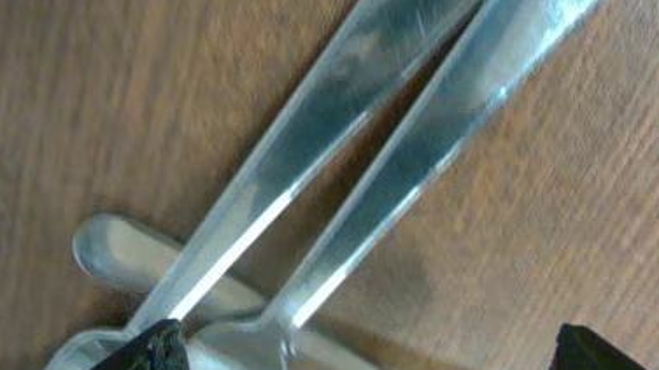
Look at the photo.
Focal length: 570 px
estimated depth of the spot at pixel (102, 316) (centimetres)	14.8
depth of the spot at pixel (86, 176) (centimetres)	13.4
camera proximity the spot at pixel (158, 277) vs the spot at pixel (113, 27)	spot at pixel (113, 27)
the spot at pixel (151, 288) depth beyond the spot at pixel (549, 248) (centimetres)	2.1
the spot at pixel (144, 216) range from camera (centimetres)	13.5
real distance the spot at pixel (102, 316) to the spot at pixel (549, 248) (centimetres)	10.9
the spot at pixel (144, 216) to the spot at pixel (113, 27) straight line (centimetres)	4.3
